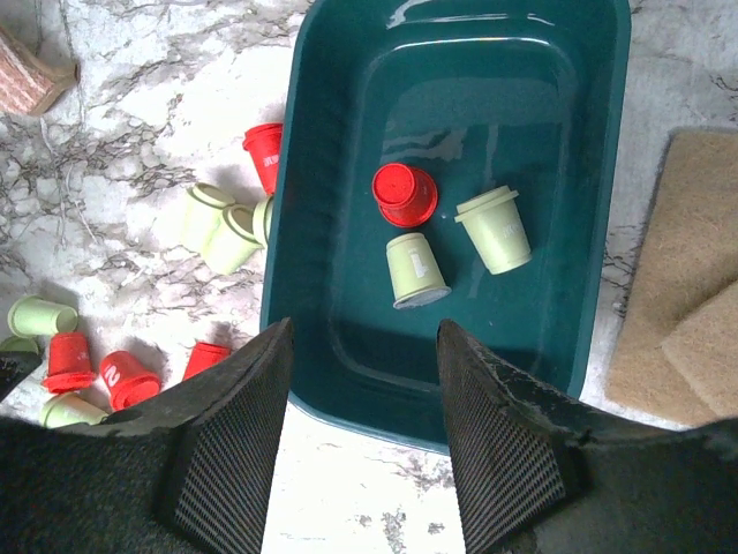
- point <141, 247> depth value (centimeters): 36
- sensor-to-point <709, 401> distance (centimeters): 21
- more distant: point <206, 534> or point <296, 184>: point <296, 184>
- farthest of point <421, 149> and point <701, 255>: point <421, 149>
- estimated depth of point <386, 192> (centimeters): 25
- direct distance point <701, 255>–point <206, 534> (centimeters): 25
